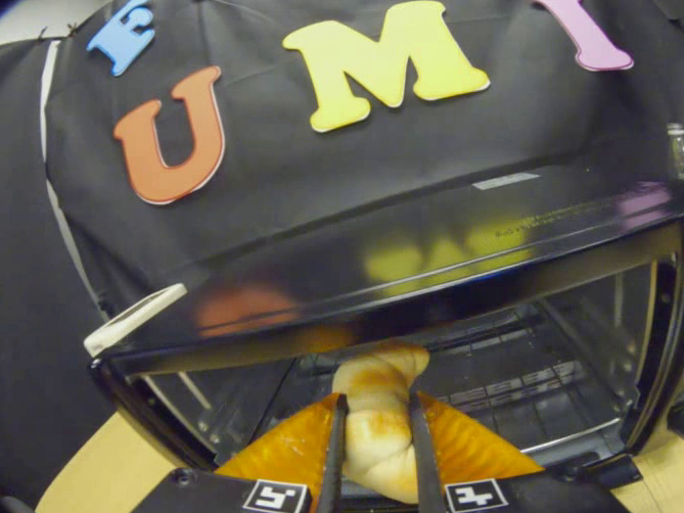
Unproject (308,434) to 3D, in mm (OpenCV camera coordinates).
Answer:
(-14, 73, 103)

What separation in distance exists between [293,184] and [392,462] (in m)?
0.589

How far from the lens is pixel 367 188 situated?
1.952 ft

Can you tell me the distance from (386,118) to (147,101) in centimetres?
59.5

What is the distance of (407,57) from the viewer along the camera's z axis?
1.721 ft

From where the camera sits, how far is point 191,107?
61.9cm

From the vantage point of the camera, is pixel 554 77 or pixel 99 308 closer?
pixel 554 77

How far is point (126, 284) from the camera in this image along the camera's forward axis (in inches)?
29.30

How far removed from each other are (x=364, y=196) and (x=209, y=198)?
0.332m

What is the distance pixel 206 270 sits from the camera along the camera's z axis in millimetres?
694

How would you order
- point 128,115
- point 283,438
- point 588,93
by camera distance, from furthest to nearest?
point 128,115 > point 588,93 > point 283,438

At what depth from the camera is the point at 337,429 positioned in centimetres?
10.7

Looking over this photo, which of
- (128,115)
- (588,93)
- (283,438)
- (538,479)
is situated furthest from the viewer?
(128,115)

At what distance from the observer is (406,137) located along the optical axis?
56.0 cm

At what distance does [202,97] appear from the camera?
0.610m

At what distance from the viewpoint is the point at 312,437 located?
101mm

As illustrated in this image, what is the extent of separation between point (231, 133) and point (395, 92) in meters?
0.342

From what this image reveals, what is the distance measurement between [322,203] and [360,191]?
77 mm

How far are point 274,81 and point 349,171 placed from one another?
28.0 centimetres

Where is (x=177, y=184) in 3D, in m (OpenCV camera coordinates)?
(-0.373, -0.185, 0.660)

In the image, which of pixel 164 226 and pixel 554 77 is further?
pixel 164 226

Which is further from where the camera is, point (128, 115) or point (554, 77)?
point (128, 115)

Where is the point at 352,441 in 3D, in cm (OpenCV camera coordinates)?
(0.2, 7.8, 10.4)
